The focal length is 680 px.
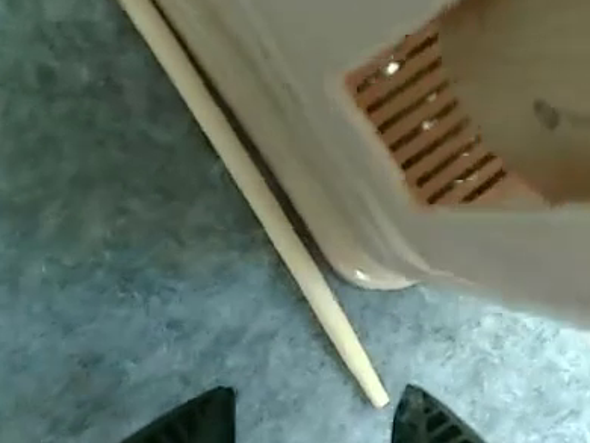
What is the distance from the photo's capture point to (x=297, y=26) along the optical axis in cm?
10.5

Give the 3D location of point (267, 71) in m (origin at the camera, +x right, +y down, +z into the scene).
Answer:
(-0.005, -0.029, 0.134)

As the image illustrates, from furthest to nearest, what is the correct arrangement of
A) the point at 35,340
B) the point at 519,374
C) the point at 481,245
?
the point at 519,374 > the point at 35,340 > the point at 481,245

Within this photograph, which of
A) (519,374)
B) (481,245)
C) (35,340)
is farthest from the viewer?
(519,374)

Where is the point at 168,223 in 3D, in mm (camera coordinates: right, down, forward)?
(-28, 0, 150)

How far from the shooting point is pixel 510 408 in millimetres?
173

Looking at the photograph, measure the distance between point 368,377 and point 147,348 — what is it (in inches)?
2.04

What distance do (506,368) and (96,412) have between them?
101 mm

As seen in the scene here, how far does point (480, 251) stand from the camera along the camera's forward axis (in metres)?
0.100

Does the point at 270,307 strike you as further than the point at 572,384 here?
No

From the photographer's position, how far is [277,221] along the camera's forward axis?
0.153 metres

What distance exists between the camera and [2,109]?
0.142 m

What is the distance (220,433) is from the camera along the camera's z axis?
11.4 centimetres

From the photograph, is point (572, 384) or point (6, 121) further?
point (572, 384)

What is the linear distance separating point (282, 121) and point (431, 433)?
7.0cm

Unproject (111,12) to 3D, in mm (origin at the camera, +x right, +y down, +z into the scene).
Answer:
(-39, -44, 149)

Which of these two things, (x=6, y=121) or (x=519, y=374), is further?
(x=519, y=374)

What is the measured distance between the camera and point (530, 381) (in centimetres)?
17.4

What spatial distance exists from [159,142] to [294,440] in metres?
0.075

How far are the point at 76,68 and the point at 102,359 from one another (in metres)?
0.062

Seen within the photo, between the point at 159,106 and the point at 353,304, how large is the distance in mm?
64

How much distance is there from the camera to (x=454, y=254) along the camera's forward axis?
10.9 centimetres

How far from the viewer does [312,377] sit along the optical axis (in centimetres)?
15.9
